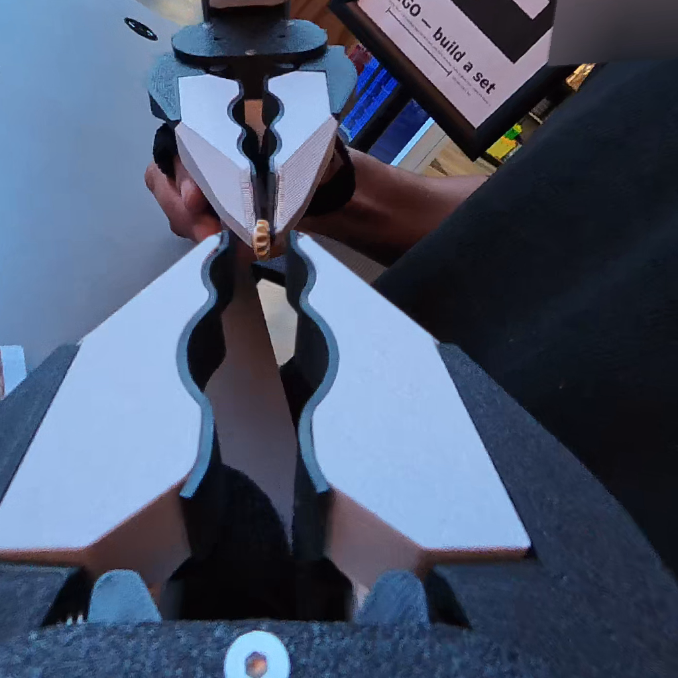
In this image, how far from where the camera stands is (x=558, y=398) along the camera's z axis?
0.734 ft

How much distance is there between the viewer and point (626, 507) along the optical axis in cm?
20.2

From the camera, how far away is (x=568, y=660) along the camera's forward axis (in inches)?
2.40

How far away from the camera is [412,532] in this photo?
0.229ft

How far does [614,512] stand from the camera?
7.6cm

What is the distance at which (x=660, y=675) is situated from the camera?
2.41 inches

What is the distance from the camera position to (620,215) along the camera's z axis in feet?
0.766

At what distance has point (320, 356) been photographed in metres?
0.100

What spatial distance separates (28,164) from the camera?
258 millimetres
